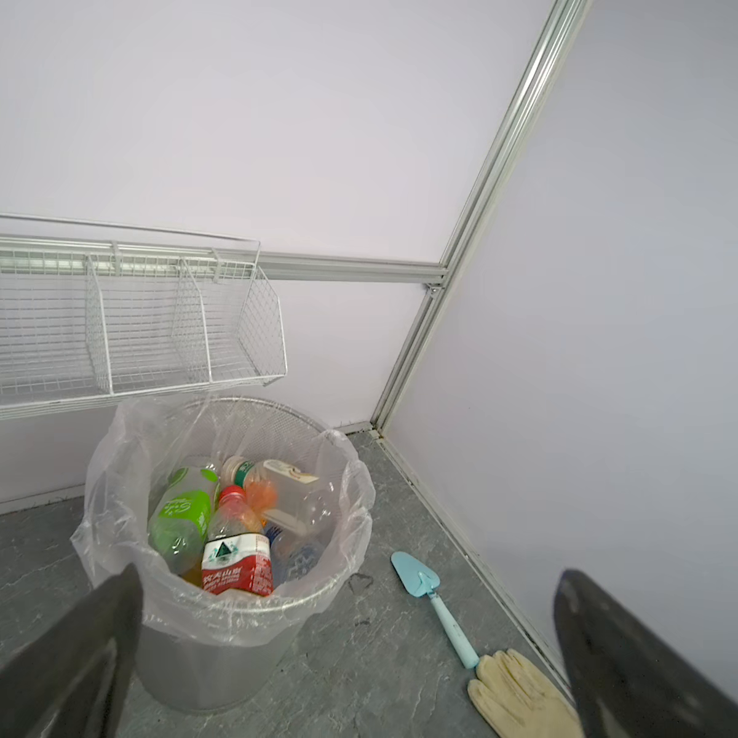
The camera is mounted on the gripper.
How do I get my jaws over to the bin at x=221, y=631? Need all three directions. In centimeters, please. left 9.0; down 24.0; forward 14.7
